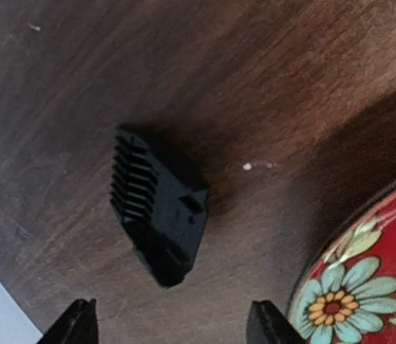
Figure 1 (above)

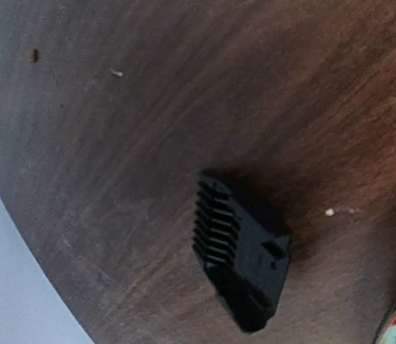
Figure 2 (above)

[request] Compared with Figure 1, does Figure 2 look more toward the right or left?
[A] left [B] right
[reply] A
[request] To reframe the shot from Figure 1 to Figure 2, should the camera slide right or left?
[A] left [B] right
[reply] A
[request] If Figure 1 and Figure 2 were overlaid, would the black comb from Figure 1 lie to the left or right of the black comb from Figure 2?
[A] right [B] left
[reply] B
